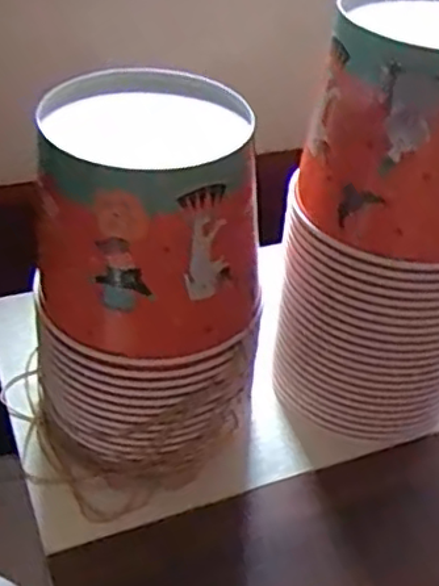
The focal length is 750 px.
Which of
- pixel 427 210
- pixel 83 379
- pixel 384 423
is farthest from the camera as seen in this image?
pixel 384 423

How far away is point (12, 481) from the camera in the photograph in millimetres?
1060

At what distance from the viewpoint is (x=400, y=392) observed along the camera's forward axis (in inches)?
22.75

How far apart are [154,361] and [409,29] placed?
276mm

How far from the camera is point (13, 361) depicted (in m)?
0.648

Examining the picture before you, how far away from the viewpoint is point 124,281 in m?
0.456

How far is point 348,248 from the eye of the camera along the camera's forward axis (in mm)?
502

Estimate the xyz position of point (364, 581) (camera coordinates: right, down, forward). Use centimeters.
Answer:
(10.0, 20.0, 50.2)

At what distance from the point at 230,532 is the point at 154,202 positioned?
0.244 metres

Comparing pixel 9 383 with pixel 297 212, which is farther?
pixel 9 383

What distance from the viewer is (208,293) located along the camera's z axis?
1.540 feet

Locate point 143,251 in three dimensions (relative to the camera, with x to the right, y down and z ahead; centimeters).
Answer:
(-4.4, -2.4, 44.2)

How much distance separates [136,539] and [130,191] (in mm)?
249

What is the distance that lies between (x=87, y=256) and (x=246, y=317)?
116mm

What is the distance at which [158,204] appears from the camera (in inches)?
16.79

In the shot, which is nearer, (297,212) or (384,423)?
(297,212)

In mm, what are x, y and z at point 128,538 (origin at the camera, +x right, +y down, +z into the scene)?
(-64, 172, 518)

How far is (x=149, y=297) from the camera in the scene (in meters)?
0.459

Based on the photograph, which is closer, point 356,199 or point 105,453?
point 356,199

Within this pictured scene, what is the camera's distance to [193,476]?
550 mm

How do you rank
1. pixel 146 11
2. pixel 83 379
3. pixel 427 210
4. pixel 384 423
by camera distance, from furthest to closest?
pixel 146 11, pixel 384 423, pixel 83 379, pixel 427 210

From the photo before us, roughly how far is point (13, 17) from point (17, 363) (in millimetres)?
411

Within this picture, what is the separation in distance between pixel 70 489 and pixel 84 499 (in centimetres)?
1.6
